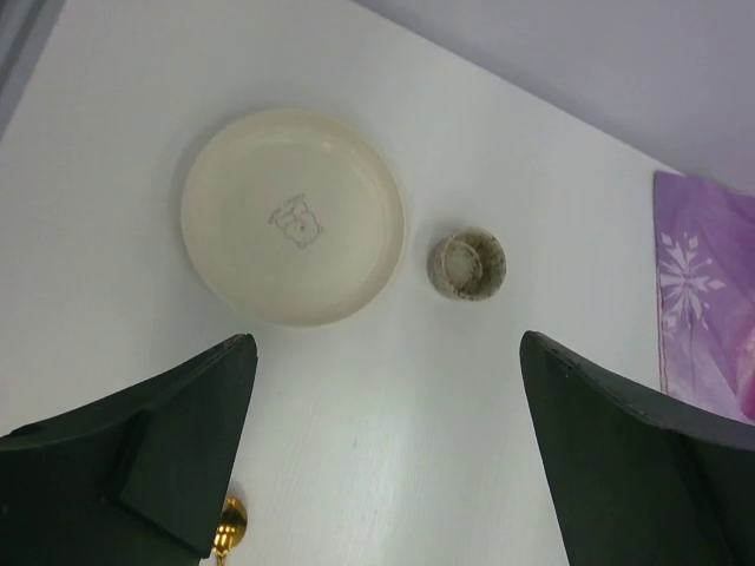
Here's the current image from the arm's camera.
If this photo were rotated 180 degrees, would the gold spoon located at (231, 527) end up right of centre? yes
If the speckled cream cup located at (467, 262) started tipping sideways toward the gold spoon located at (231, 527), which side of the speckled cream cup located at (467, 262), right or left as the camera sees it, would need a brace? left
If you slide a sheet of paper down over the printed photo from its top edge, which of the speckled cream cup located at (467, 262) or the gold spoon located at (231, 527) gets hidden first? the speckled cream cup
